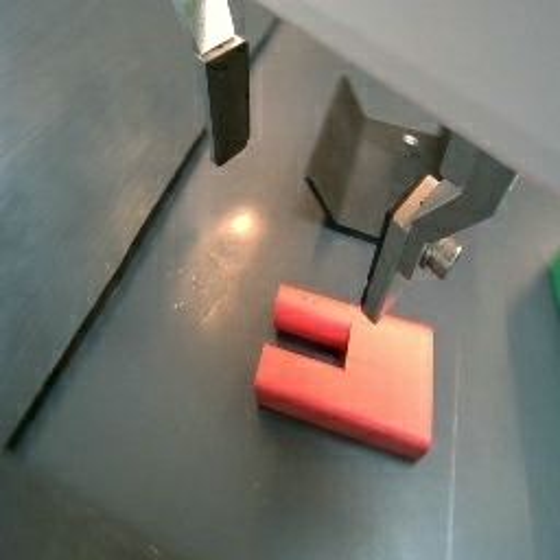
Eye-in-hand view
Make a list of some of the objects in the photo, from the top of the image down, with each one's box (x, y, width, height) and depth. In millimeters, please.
gray metal bracket: [306, 79, 142, 164]; 310 mm
red U-shaped block: [254, 284, 179, 175]; 194 mm

